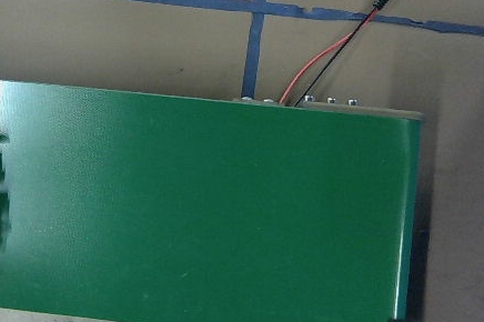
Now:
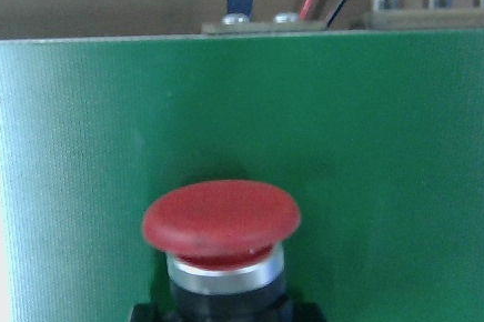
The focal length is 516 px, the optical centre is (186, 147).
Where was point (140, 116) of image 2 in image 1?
[203, 133]
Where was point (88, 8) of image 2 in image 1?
[170, 92]
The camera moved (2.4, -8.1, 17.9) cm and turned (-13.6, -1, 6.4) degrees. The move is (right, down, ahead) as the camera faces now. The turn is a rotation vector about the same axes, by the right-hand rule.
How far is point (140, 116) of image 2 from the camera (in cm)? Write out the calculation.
In image 1: (203, 133)
Lens distortion: small
Without the rotation = (203, 133) rotated by (13.6, 1, -6.4) degrees = (204, 5)
Disparity in y = 5 − 116 = -111 px
Pixels from centre = 5 − 147 = -142 px
Depth = (focal length × move down − pixels from centre × move ahead) ÷ disparity = (516 × (-8.1) − (-142) × 17.9) ÷ (-111) = (-4179.6 − (-2541.8)) ÷ (-111) = -1637.8 ÷ (-111) = 14.8 cm
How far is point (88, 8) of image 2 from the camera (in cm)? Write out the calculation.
In image 1: (170, 92)
Lens distortion: small
Without the rotation = (170, 92) rotated by (13.6, 1, -6.4) degrees = (165, -35)
Disparity in x = 165 − 88 = 77 px
Pixels from centre = 165 − 186 = -21 px
Depth = (focal length × move right − pixels from centre × move ahead) ÷ disparity = (516 × 2.4 − (-21) × 17.9) ÷ 77 = (1238.4 − (-375.9)) ÷ 77 = 1614.3 ÷ 77 = 21.0 cm
